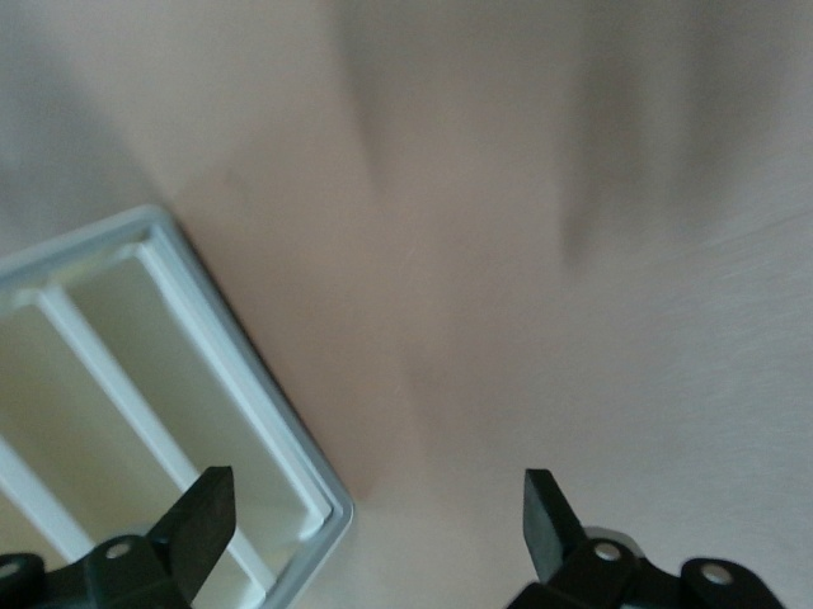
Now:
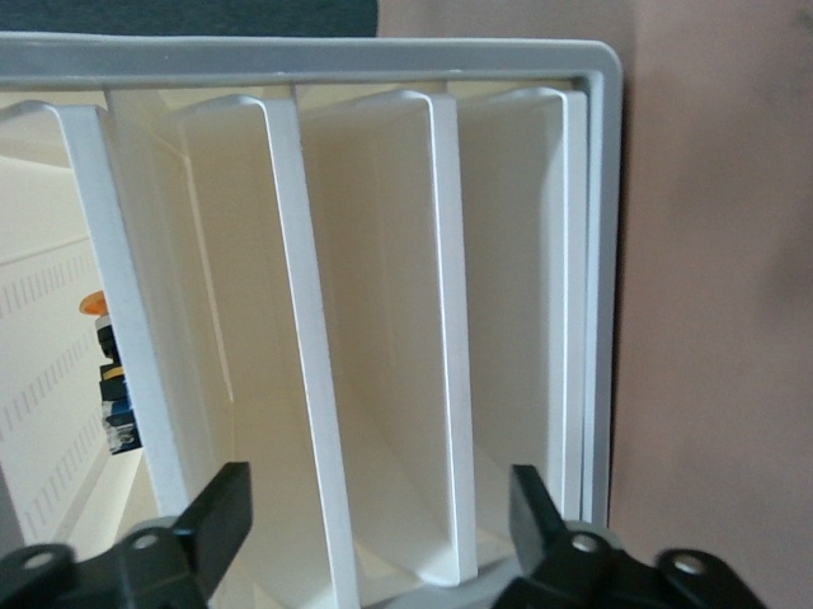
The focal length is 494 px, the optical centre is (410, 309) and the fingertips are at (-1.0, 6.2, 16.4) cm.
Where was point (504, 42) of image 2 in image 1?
[75, 234]
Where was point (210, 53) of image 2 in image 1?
out of view
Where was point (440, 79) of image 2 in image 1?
[40, 274]
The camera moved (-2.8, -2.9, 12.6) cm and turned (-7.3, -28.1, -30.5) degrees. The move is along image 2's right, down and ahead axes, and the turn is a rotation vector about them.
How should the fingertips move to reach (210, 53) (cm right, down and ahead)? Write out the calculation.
In image 1: out of view, so can't triangulate
Estimated depth ~ 16.6 cm
Right of the camera = (x - centre x) * depth / focal length = (210 - 410) * 16.6 / 494 = -6.7 cm
Down from the camera = (y - centre y) * depth / focal length = (53 - 309) * 16.6 / 494 = -8.6 cm
Offset = (right, down, depth) - fingertips = (-6.7, -8.6, 16.6) - (-1.0, 6.2, 16.4) = (-5.7, -14.8, 0.2) cm
If I closed now, would that point be between the fingertips? no
